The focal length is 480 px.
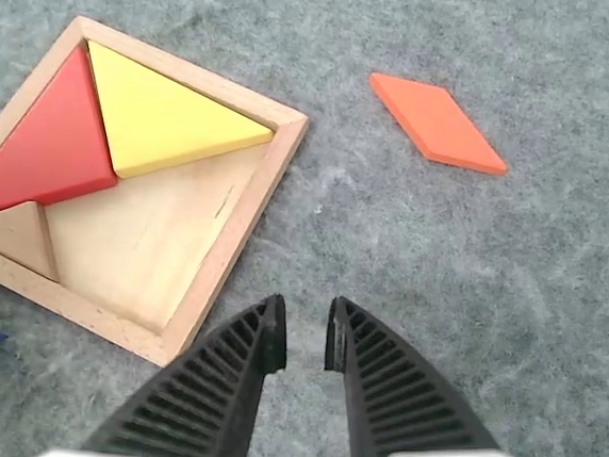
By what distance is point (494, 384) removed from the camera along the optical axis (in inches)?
7.57

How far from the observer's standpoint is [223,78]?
23.3 cm

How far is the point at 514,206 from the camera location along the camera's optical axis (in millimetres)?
217

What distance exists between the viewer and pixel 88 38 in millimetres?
230

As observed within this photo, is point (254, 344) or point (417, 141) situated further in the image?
point (417, 141)

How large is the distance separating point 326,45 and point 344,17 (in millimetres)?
19

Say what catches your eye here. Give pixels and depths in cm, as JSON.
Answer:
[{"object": "red triangle", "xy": [50, 151], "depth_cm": 20.9}, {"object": "small tan triangle", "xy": [17, 235], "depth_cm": 19.9}, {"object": "orange parallelogram", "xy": [438, 123], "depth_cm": 22.2}, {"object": "yellow triangle", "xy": [161, 117], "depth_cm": 21.5}, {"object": "square wooden tray", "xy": [232, 256], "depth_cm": 19.9}]

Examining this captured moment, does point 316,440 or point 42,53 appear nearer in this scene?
point 316,440

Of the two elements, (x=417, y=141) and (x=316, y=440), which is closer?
(x=316, y=440)

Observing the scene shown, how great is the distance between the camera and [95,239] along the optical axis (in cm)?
20.6

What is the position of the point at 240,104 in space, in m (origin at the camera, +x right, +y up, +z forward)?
(-0.029, 0.056, 0.219)

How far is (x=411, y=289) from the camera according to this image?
20.4 centimetres

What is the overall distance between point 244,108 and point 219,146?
2.2 centimetres

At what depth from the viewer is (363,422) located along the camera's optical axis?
0.088 m

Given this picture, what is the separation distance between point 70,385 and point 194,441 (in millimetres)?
133

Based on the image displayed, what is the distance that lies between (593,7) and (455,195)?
135mm

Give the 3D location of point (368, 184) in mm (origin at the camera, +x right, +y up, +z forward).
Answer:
(29, 20, 218)

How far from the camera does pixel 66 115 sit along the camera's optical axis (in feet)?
0.703
